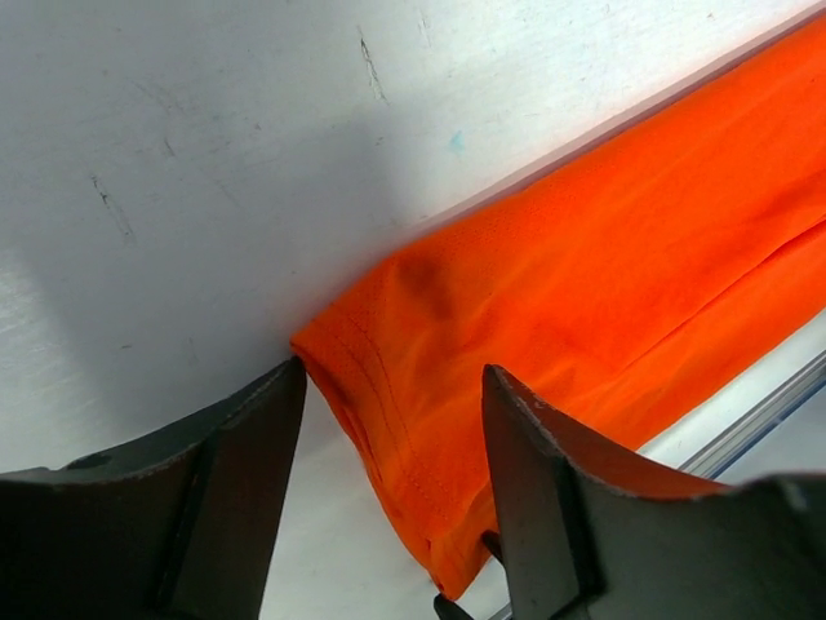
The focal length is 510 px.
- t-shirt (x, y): <581, 257>
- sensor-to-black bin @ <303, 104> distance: black bin not found
